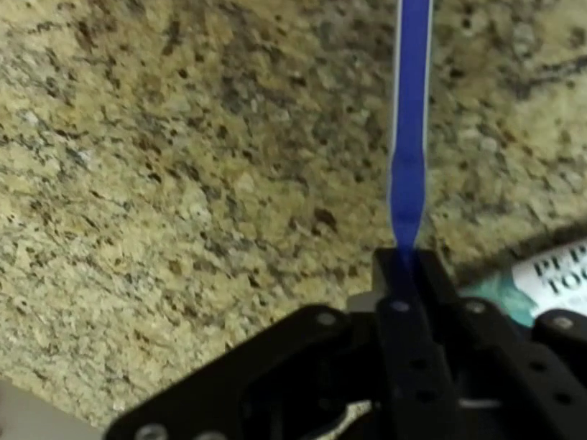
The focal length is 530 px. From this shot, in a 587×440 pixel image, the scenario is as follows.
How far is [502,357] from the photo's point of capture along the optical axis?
9.9cm

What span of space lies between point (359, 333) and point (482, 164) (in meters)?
0.13

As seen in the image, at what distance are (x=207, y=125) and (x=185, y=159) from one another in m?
0.03

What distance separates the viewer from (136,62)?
10.12 inches

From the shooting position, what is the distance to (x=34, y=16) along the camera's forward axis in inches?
10.37

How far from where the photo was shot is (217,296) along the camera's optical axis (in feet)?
1.07

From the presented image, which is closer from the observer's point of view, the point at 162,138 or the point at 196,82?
the point at 196,82

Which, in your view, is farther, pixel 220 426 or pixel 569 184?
pixel 569 184

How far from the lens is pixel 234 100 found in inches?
9.86

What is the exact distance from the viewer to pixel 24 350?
0.43 metres

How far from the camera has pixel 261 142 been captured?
25.8cm

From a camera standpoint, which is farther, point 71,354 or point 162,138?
point 71,354

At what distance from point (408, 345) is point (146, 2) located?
203 millimetres

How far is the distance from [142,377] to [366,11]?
1.026 feet

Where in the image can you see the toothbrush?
(412, 93)

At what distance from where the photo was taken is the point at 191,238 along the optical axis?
30.8cm

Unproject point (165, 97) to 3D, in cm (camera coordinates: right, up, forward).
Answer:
(-6.3, 6.0, 26.3)

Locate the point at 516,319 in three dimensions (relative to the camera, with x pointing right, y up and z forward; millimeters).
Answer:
(97, -43, 223)
